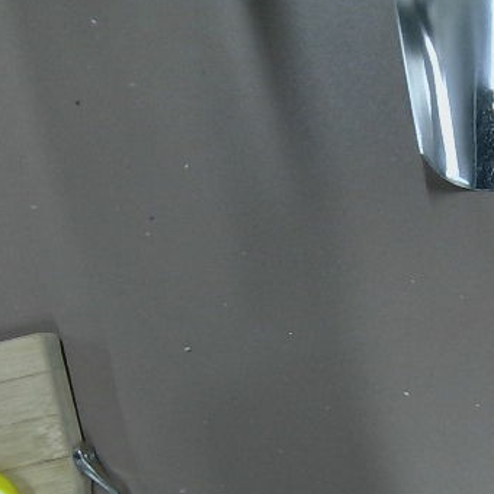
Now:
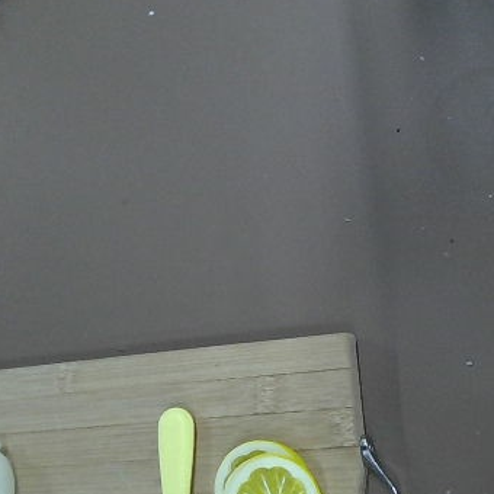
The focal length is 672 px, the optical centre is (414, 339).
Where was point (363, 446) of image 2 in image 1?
[77, 455]
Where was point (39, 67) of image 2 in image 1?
out of view
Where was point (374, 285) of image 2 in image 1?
[72, 276]
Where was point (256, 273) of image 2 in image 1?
out of view
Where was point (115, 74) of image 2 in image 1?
out of view
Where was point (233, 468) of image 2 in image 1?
out of view
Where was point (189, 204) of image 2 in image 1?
out of view
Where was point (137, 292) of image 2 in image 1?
out of view
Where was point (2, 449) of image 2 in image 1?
out of view
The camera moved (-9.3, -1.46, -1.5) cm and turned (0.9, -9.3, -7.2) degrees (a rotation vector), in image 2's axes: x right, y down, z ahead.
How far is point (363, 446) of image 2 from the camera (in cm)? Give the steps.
In image 1: (77, 455)
Lens distortion: small
Corrected for the turn = (77, 455) rotated by (-0.9, 9.3, 7.2) degrees = (192, 424)
Parallax in x = 192 - 363 = -171 px
Pixels from centre = 192 - 414 = -222 px
Depth = (focal length × move right - pixels from centre × move ahead) / parallax = (672 × (-9.3) - (-222) × (-1.5)) / (-171) = (-6249.6 - 333) / (-171) = -6582.6 / (-171) = 38.5 cm
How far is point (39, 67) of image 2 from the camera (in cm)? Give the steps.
In image 1: out of view, so can't triangulate
Depth ≈ 44.8 cm
